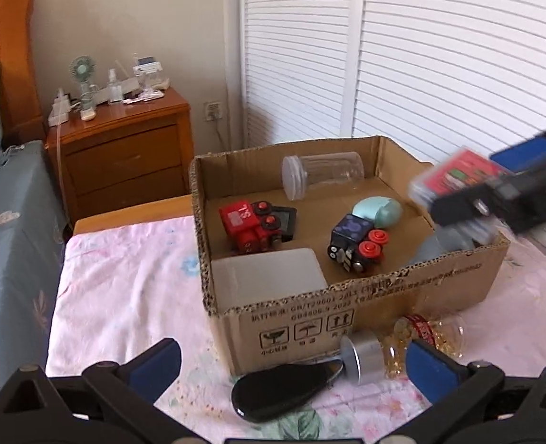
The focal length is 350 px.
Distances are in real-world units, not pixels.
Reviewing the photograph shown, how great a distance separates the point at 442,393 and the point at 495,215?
0.085 meters

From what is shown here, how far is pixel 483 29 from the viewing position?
1.472 feet

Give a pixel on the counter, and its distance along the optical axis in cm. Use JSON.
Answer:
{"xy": [122, 282], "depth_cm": 33.7}

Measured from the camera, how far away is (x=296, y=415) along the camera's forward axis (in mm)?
222

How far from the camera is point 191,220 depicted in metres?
0.415

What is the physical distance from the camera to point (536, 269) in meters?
0.325

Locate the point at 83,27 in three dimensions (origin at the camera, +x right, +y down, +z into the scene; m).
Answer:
(-0.726, -0.760, 1.059)

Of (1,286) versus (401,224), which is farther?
(1,286)

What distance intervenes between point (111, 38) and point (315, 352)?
1384 mm

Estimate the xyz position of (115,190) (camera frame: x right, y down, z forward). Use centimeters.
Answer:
(-52.0, -11.2, 108.8)

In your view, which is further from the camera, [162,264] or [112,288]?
[162,264]

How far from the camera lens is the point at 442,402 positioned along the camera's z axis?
0.067 m

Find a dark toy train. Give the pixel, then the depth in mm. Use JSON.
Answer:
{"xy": [357, 244], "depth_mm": 309}

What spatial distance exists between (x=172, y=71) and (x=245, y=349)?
4.564 feet

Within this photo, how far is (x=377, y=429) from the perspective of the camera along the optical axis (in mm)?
209

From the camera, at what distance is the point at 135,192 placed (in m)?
1.131

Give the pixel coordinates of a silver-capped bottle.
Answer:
[397, 348]

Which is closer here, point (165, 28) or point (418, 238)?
point (418, 238)

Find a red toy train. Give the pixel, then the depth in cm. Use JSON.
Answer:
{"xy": [250, 225], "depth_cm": 32.7}

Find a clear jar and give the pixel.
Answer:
(321,172)

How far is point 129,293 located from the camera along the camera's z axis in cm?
32.5

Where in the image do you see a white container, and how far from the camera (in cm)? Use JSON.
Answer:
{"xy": [267, 277], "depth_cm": 26.0}

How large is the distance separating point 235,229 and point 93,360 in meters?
0.175
